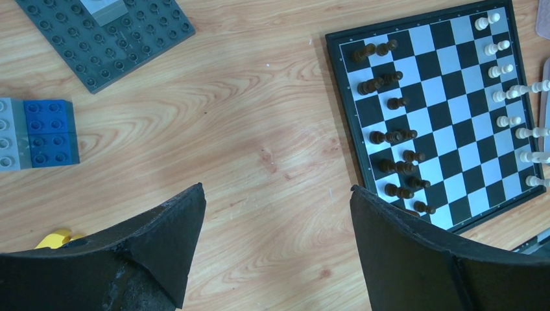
From the jaws, how far left or right is the dark brown pawn at x=395, y=103 (mm)?

Right: 148 mm

From the jaws, how far left or right is the grey-blue block at x=14, y=137 (mm)?

Left: 232 mm

From the jaws, how far left or right is the dark grey studded baseplate (mm)?

Left: 179 mm

From the jaws, how far left or right is the board at x=476, y=173 (mm)?

Right: 291 mm

Would the hand remain short of the dark grey studded baseplate following a 77 mm forward move along its axis?

Yes

Depth reading at the board at x=476, y=173 (mm)?

411 mm

find the forward offset of the grey-blue block at x=14, y=137 from the fingertips along the approach axis
Give it in mm.

86 mm

